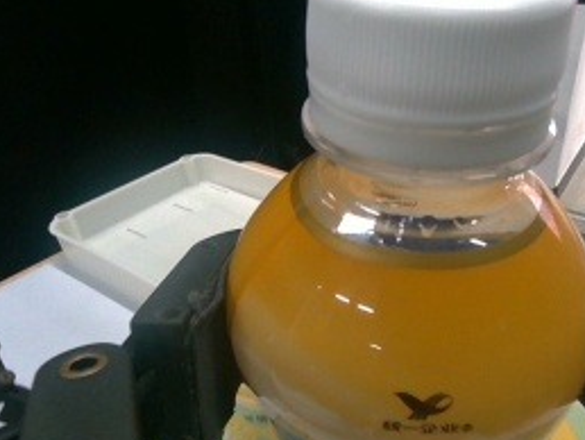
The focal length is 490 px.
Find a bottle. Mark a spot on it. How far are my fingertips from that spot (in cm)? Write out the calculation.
Where the fingertips would meet: at (396, 273), depth: about 11.2 cm
Bottle: at (413, 286), depth: about 6.6 cm
Forward = object depth - fingertip depth = 6.6 - 11.2 = -4.6 cm
Right of the fingertips: about -0.1 cm
Down from the fingertips: about -0.2 cm
Straight-line distance = sqrt(forward^2 + right^2 + down^2) = sqrt((-4.6)^2 + (-0.1)^2 + (-0.2)^2) = 4.6 cm
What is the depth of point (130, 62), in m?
1.255
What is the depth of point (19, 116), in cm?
108.9
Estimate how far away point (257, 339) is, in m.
0.075
